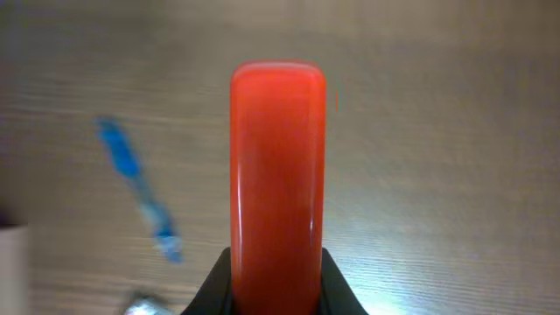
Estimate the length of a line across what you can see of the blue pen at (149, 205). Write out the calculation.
True span ≈ 14.9 cm
Edges: (102, 117), (180, 261)
Apparent span = sqrt((180 - 102)^2 + (261 - 117)^2) = 164 px
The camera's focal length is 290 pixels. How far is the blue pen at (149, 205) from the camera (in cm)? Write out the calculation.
Distance from the camera = focal length * true span / apparent span = 290 * 14.9 / 164 = 26.3 cm
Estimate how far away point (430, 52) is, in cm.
26.6
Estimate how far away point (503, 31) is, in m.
0.27
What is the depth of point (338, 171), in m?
0.26
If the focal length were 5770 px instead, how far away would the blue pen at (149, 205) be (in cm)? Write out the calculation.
Distance from the camera = focal length * true span / apparent span = 5770 * 14.9 / 164 = 524.2 cm
